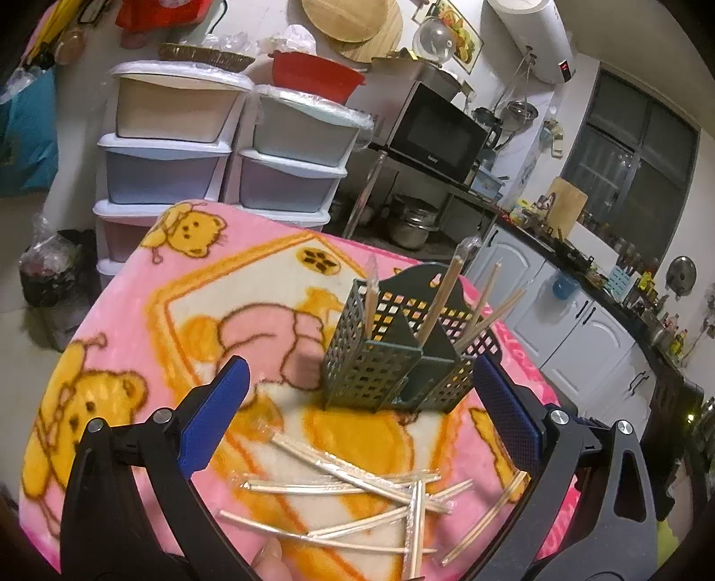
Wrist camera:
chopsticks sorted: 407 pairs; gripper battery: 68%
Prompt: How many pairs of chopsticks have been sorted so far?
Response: 407 pairs

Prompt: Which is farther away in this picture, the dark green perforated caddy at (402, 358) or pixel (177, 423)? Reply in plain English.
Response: Probably the dark green perforated caddy at (402, 358).

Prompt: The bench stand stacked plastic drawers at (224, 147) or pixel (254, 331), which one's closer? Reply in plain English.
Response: Pixel (254, 331).

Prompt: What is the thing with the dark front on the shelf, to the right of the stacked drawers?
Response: It looks like a microwave oven.

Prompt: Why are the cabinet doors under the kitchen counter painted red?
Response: They aren't red; the cabinet doors under the counter are white.

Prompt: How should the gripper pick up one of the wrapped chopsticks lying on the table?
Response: Pinch it gently across the middle.

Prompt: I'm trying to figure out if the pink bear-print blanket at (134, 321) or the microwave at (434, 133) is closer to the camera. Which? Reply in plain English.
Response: It looks like the pink bear-print blanket is nearer.

